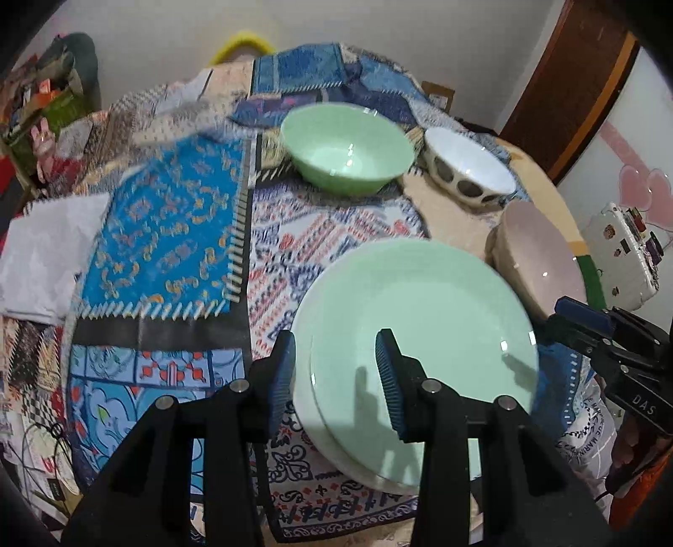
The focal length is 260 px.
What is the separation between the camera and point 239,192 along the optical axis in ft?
0.850

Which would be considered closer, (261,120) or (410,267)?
(410,267)

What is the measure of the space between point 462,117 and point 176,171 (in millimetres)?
2253

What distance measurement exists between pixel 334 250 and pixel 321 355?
0.318ft

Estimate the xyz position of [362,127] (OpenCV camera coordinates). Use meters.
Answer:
(0.031, -0.180, 0.286)

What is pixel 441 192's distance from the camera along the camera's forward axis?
0.972ft

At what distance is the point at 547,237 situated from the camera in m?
0.246

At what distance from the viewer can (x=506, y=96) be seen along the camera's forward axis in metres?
1.494

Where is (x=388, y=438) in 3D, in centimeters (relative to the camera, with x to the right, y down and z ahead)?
(3.1, 10.0, 13.1)

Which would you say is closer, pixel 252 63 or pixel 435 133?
pixel 435 133

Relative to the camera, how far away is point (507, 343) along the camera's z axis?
172mm

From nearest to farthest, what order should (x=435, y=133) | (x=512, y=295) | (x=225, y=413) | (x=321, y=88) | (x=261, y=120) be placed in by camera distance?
(x=225, y=413)
(x=512, y=295)
(x=435, y=133)
(x=261, y=120)
(x=321, y=88)

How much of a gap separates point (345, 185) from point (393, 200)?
2.14 inches

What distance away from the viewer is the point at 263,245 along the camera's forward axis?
8.87 inches

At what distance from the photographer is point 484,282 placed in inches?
7.65

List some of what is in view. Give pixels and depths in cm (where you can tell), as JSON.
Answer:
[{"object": "folded white cloth", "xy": [46, 256]}, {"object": "pink bowl", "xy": [538, 253], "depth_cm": 25.4}, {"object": "white plate", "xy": [307, 416], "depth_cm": 12.9}, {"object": "mint green plate", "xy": [437, 319], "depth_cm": 18.3}]

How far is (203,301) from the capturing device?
0.189 metres

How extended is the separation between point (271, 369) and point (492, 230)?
0.901ft
